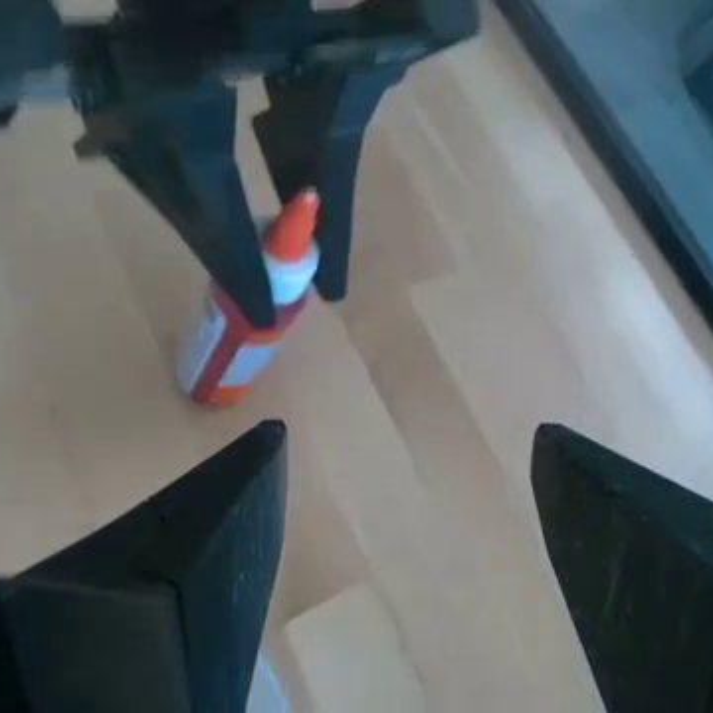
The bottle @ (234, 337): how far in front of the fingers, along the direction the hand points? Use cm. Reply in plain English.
Measured along the approach axis, the fingertips are short of the bottle @ (234, 337) by 12.0 centimeters.
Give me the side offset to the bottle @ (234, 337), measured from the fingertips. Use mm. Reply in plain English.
The side-to-side move that centers the gripper on the bottle @ (234, 337) is 51 millimeters left.
